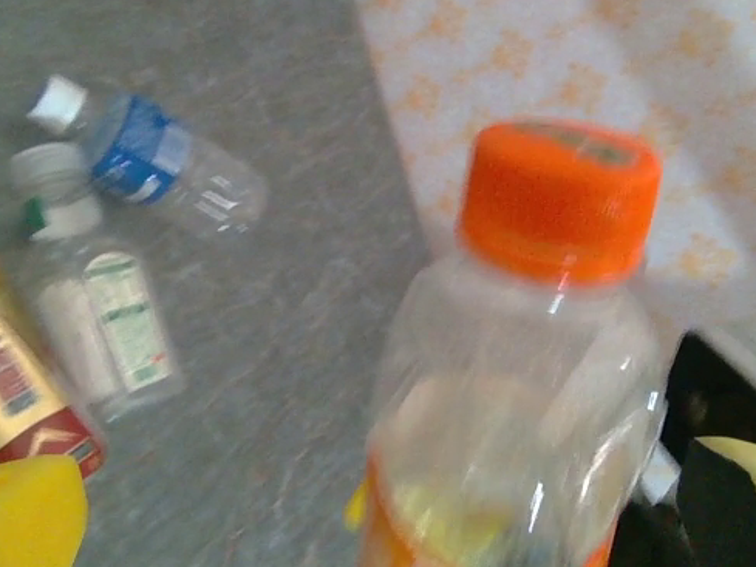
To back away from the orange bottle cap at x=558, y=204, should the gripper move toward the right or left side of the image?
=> left
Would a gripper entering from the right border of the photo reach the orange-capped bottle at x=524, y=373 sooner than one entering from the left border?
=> yes
